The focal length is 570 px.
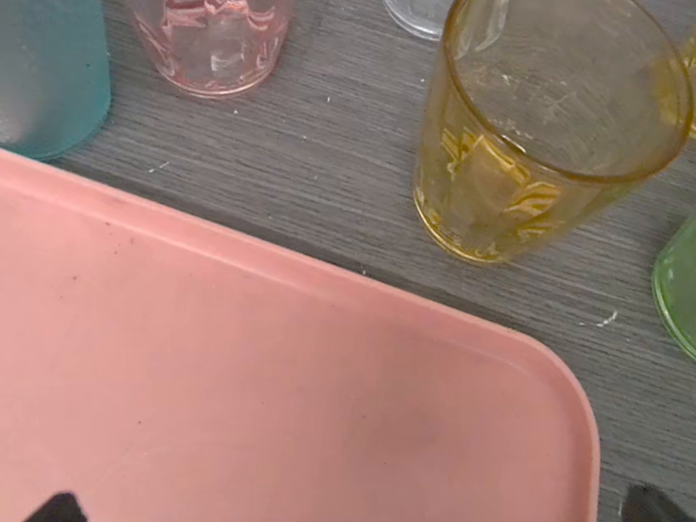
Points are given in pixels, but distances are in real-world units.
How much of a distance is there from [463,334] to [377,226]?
56mm

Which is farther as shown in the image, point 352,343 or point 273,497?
point 352,343

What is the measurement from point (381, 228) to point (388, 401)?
0.068 metres

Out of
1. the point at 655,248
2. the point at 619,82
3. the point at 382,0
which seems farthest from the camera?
the point at 382,0

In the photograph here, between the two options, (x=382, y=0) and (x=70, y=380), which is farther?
(x=382, y=0)

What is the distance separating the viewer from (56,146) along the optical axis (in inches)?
9.24

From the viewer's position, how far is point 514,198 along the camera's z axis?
7.19 inches

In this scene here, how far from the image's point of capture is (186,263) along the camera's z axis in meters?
0.230

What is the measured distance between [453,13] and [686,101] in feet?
0.261

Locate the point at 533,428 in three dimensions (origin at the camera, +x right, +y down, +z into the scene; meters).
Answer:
(0.071, 0.059, 0.226)

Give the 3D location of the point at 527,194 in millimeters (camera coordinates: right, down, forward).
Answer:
(56, -20, 178)

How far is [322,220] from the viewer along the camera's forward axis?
247 millimetres

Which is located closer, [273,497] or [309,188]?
[273,497]

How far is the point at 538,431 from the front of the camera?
0.226 m

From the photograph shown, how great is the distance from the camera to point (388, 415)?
0.220 m

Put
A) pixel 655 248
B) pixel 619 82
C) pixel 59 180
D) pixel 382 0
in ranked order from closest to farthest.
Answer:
1. pixel 619 82
2. pixel 59 180
3. pixel 655 248
4. pixel 382 0

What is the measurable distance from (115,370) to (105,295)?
27mm

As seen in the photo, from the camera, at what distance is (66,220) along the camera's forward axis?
229 mm

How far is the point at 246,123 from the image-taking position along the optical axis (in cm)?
25.9

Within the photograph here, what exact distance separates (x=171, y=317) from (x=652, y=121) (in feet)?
0.607

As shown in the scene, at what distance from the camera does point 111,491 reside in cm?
20.1

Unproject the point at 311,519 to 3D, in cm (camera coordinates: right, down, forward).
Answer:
(-1.2, 8.0, 20.6)

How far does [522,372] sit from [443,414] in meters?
0.036
